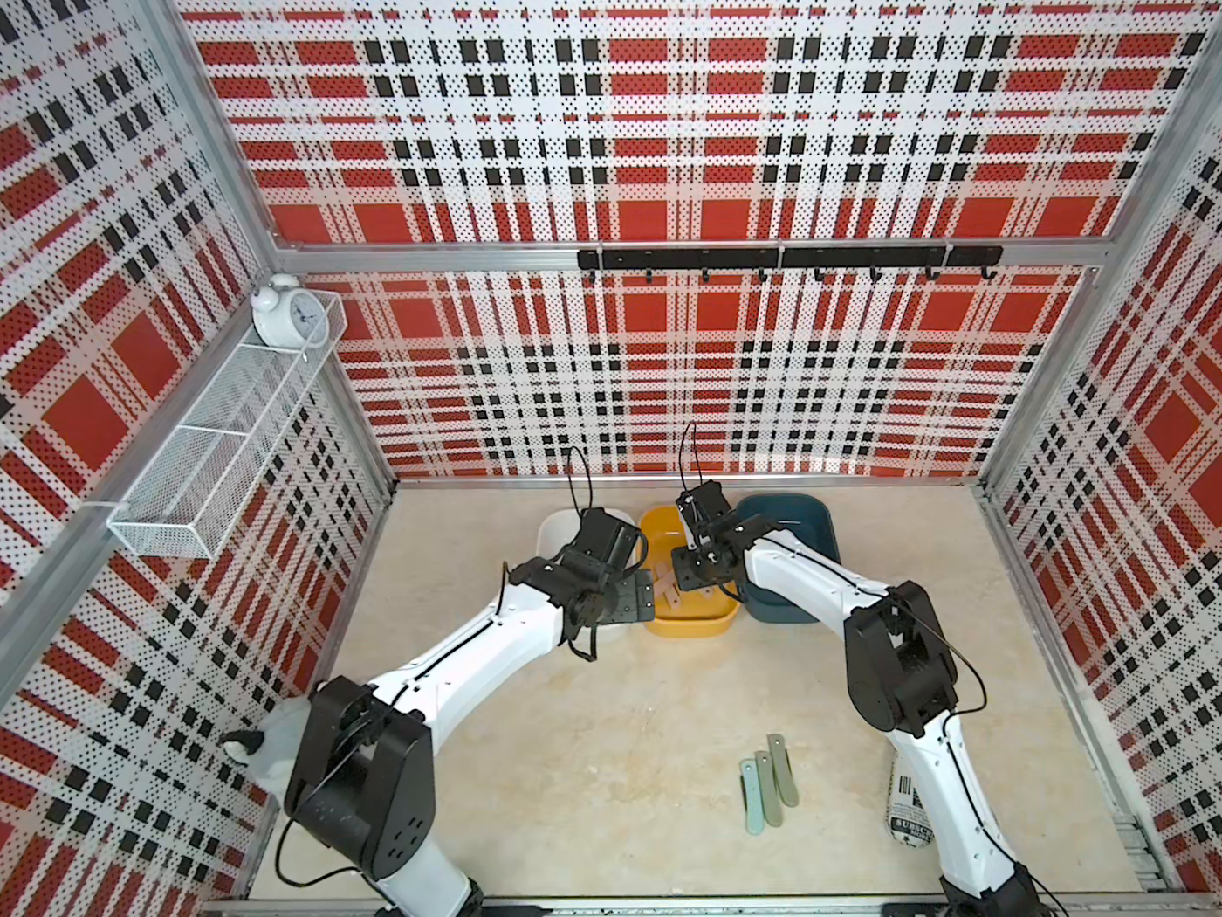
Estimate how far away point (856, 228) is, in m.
0.910
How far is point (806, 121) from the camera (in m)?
0.803
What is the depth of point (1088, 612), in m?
1.009
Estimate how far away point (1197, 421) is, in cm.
79.9
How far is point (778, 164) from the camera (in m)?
0.839
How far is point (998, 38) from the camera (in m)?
0.742
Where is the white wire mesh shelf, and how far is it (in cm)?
(195, 479), 71.8 cm
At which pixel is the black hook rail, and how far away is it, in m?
(761, 258), 0.906 m
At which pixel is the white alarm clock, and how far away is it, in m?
(285, 315), 0.810 m
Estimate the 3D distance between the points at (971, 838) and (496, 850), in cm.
56.4
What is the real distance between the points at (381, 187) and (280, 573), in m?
0.564
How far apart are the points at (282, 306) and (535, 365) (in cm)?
38.6
